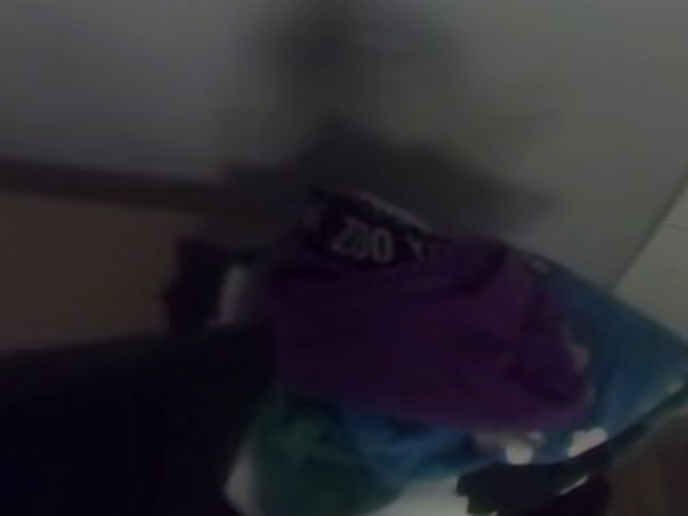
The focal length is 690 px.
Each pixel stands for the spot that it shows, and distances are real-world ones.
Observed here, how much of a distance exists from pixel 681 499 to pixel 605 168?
3.551ft

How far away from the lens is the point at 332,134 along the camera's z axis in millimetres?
774

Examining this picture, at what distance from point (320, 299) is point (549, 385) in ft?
0.473

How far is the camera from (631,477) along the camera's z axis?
59.25 inches

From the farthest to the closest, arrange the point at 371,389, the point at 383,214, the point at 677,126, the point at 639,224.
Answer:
the point at 639,224
the point at 677,126
the point at 383,214
the point at 371,389

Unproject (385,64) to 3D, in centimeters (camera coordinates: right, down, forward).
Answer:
(4.1, -20.1, 69.7)

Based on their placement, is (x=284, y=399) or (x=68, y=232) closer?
(x=284, y=399)

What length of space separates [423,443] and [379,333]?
2.70 inches

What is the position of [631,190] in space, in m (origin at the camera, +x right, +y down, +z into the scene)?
(0.381, -0.087, 0.855)

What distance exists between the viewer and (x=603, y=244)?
0.949 metres

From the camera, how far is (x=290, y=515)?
382mm

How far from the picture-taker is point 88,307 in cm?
59.8

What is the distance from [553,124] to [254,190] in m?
0.373

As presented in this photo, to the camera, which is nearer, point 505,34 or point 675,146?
point 505,34

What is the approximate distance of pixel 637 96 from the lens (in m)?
0.729

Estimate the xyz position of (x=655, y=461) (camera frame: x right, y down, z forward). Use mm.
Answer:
(748, 533, 1540)

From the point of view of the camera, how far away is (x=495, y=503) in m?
0.385

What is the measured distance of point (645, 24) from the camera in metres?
0.647

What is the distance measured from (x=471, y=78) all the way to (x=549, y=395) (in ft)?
1.406

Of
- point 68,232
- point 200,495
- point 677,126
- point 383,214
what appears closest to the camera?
point 200,495

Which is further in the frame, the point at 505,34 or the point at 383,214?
the point at 505,34

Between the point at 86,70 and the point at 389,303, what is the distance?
1.568 feet

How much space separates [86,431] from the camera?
0.066 m
